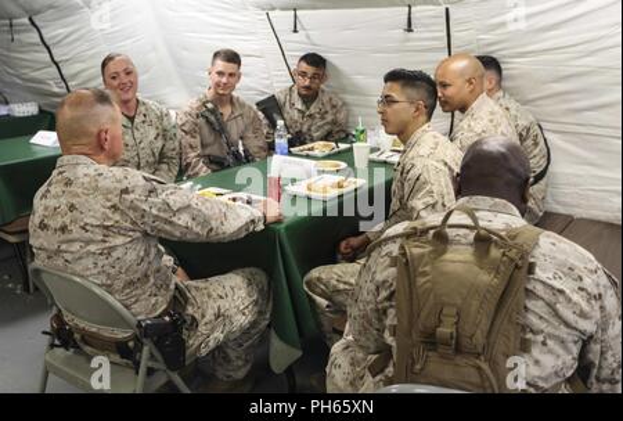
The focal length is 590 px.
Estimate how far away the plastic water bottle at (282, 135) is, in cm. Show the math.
Edges: (281, 119), (281, 155)
True size ≈ 19.7 cm
Size in the image = 155 − 119 = 36 px
Distance from the camera = focal length × true size / size in the image = 590 × 19.7 / 36 = 322.9 cm
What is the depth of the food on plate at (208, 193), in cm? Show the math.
Edges: (197, 191), (216, 193)
True size ≈ 7.6 cm
Size in the image = √((216 − 197)² + (193 − 191)²) = 19 px
Distance from the camera = focal length × true size / size in the image = 590 × 7.6 / 19 = 236.0 cm
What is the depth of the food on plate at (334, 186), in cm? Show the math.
Edges: (306, 188), (356, 183)
True size ≈ 20.8 cm
Size in the image = √((356 − 306)² + (188 − 183)²) = 50 px
Distance from the camera = focal length × true size / size in the image = 590 × 20.8 / 50 = 245.4 cm
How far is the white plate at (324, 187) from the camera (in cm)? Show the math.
Edges: (285, 186), (361, 186)
True size ≈ 31.2 cm
Size in the image = 361 − 285 = 76 px
Distance from the camera = focal length × true size / size in the image = 590 × 31.2 / 76 = 242.2 cm
